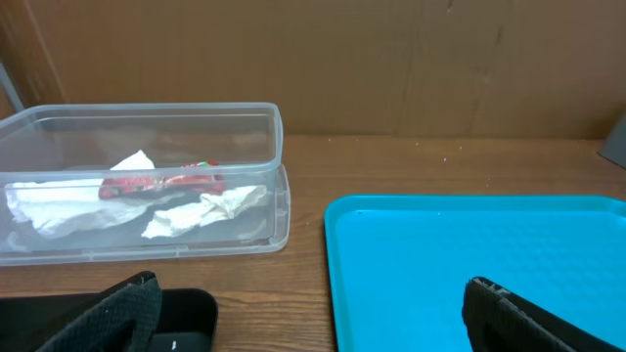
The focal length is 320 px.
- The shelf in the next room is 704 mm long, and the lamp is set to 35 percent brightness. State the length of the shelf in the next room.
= The shelf in the next room is 704 mm long.
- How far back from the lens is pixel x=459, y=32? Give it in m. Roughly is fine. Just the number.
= 0.53
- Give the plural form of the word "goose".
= The plural of "goose" is "geese".
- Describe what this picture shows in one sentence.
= A clear plastic container holding crumpled white material and a red item sits on a wooden surface beside a bright blue tray, with a brown cardboard-like backdrop behind and black gripper fingers at the bottom.
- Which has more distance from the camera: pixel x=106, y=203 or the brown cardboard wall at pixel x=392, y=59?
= brown cardboard wall at pixel x=392, y=59
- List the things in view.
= clear container, white crumpled material, red item, blue tray, black gripper fingers, wooden surface, brown backdrop
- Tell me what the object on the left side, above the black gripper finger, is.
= It is a clear plastic container with crumpled white material and something red inside.
